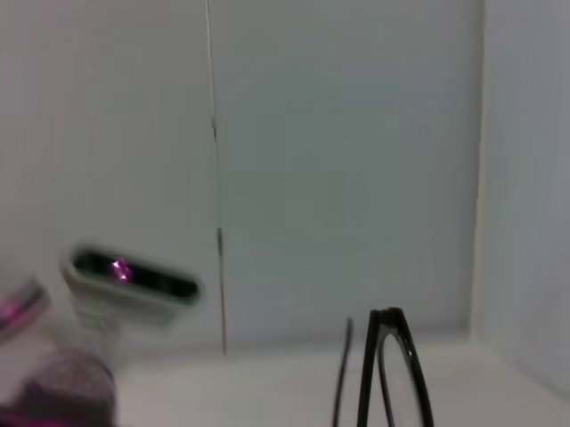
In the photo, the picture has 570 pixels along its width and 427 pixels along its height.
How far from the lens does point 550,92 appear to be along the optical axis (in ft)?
2.086

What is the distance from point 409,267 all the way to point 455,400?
0.208m

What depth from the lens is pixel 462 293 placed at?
2.702 ft

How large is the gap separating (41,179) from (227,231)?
244 mm

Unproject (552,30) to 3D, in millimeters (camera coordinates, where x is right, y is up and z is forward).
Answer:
(299, 211, 622)

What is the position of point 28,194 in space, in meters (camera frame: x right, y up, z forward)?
(-0.331, 0.026, 0.688)

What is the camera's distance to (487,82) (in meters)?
0.740

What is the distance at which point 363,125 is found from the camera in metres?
0.748

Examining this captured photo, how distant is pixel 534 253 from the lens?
684 millimetres

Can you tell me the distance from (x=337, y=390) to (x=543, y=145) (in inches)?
15.48

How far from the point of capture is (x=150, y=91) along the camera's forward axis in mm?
691

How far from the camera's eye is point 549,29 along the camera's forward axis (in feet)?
2.061

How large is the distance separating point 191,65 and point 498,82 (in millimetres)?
403

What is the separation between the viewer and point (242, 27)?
69.6cm

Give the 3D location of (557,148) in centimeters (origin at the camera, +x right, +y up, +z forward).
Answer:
(31.0, 7.8, 63.4)

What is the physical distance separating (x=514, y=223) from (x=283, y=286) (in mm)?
324

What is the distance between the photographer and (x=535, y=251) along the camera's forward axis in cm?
68.3

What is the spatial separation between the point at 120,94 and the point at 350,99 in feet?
0.987
